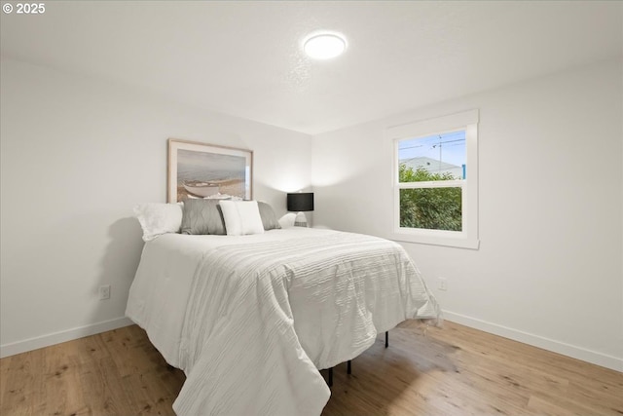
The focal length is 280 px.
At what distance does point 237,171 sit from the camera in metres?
3.47

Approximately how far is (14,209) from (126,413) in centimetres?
179

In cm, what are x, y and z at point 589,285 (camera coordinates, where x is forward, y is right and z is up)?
(215, 212, -59)

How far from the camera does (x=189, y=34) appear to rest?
1.79 metres

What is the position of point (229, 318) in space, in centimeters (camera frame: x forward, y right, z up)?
(131, -38, -51)

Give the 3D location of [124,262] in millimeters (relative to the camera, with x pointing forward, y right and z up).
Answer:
(2662, -1767, -514)

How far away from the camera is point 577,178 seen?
2.20 meters

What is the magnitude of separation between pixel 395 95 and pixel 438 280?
195cm

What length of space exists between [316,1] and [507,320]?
2901 mm

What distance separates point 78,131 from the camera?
2.41 metres

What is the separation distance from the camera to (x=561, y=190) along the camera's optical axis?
2264 millimetres

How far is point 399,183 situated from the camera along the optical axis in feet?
11.1

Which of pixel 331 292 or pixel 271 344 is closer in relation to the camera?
pixel 271 344

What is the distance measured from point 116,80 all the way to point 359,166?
274 centimetres

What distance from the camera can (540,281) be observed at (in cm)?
236

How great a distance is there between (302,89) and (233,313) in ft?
6.86

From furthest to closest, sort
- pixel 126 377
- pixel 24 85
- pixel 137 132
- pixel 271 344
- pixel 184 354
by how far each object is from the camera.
pixel 137 132, pixel 24 85, pixel 126 377, pixel 184 354, pixel 271 344

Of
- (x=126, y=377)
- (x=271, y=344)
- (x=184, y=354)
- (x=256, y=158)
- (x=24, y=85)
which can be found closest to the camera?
(x=271, y=344)

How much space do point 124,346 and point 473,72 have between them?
3603 millimetres

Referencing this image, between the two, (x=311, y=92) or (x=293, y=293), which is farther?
(x=311, y=92)

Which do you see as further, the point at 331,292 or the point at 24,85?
the point at 24,85

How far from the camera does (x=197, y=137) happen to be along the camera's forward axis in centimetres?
316

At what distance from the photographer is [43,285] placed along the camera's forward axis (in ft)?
7.47
